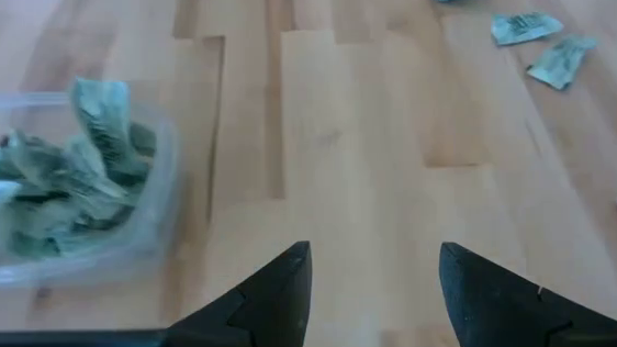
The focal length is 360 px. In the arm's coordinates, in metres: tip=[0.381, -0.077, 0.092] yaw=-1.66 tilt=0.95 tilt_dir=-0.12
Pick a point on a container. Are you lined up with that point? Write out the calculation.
Container: at (70, 203)
Going straight down, the gripper lands at: (360, 326)
Offset right in the image: about -0.136 m
Offset up in the image: about 0.044 m
Image right, in the arm's axes = (cos(yaw), sin(yaw)) = (cos(-1.66), sin(-1.66)) = (-0.089, -0.996)
Image up, in the arm's axes = (-sin(yaw), cos(yaw)) = (0.996, -0.089)
Move = offset right * image right + offset up * image up = -0.136 * (-0.089, -0.996) + 0.044 * (0.996, -0.089) = (0.056, 0.132) m
New position = tip + move = (0.381, -0.077) + (0.056, 0.132) = (0.437, 0.055) m
Length of the move = sqrt(0.056^2 + 0.132^2) = 0.143 m
Lined up (within 0.02 m)? 0.143 >= 0.02, so no
